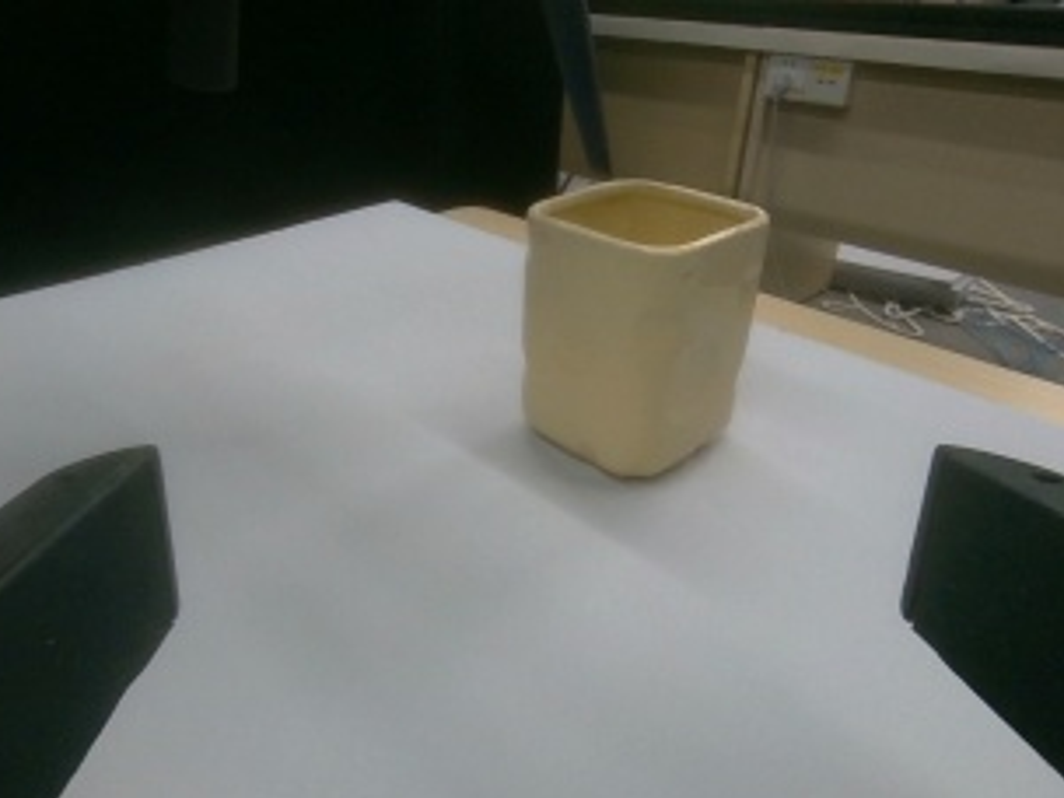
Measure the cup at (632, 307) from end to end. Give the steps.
Physical size ≈ 13.7 cm
Edge pixels: (600, 468), (657, 183)
Size in the image = √((657 − 600)² + (468 − 183)²) = 291 px
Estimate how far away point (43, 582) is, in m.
0.066
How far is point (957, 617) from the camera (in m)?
0.087
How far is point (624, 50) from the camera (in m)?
1.730
